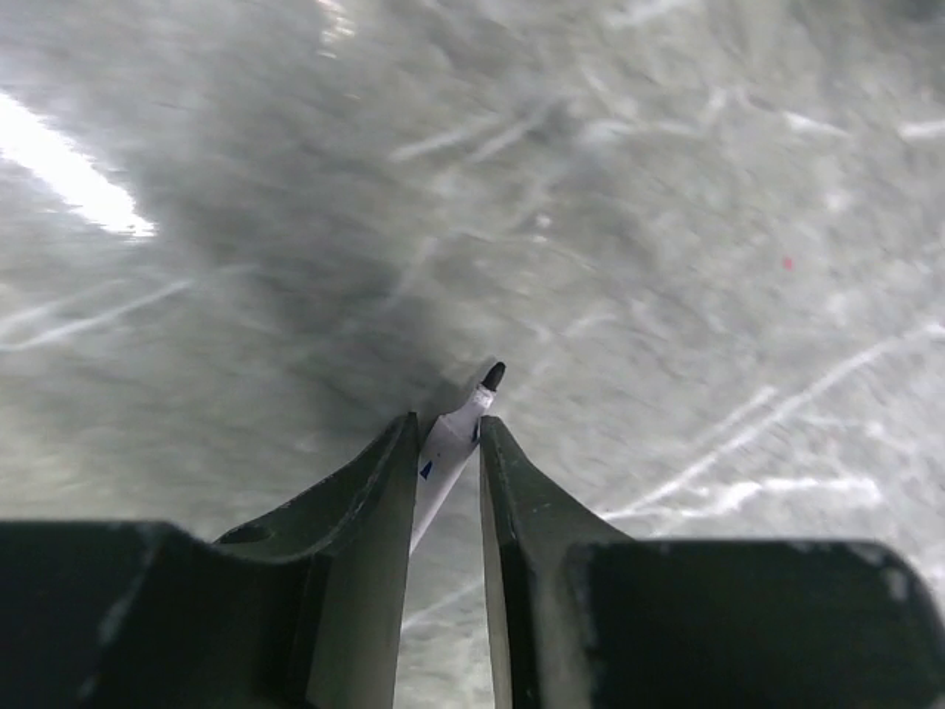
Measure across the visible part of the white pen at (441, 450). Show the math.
Actual size ~ 1.2 cm
Edge pixels: (425, 442), (466, 462)
Size in pixels = sqrt((466 - 425)**2 + (462 - 442)**2) = 46 px
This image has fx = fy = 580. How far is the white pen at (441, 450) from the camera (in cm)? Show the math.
Depth = focal length * actual size / size in pixels = 580 * 1.2 / 46 = 15.1 cm
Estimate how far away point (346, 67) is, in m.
0.11
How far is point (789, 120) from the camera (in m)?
0.15
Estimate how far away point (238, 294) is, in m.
0.12
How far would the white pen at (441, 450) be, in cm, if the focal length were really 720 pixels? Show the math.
Depth = focal length * actual size / size in pixels = 720 * 1.2 / 46 = 18.8 cm
